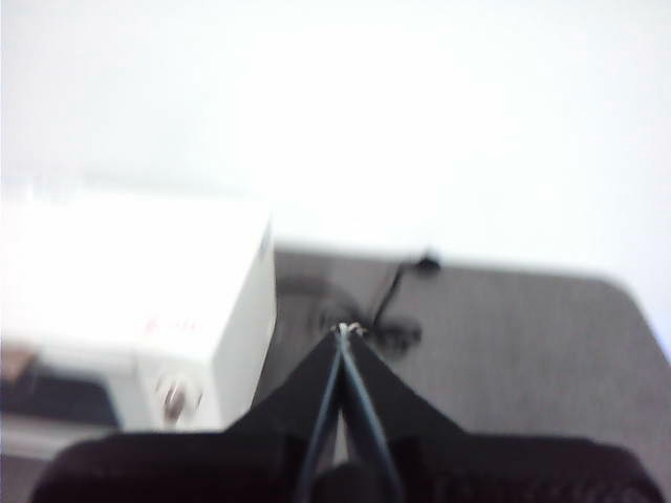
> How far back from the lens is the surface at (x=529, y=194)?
Approximately 0.717 meters.
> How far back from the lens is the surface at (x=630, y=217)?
Approximately 0.731 meters.
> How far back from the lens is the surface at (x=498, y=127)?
Approximately 0.655 meters.
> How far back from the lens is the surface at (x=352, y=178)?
Approximately 0.717 meters.
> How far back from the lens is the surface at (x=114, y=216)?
Approximately 0.490 meters.
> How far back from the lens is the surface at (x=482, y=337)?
Approximately 0.670 meters.
